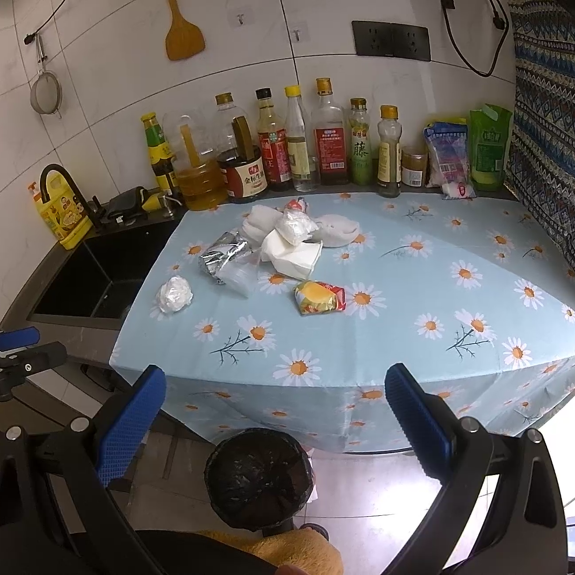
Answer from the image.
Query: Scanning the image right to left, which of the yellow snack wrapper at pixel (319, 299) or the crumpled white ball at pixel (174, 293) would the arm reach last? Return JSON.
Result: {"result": "the crumpled white ball"}
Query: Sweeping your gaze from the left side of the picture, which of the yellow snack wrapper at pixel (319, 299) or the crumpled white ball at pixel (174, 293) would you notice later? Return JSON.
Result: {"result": "the yellow snack wrapper"}
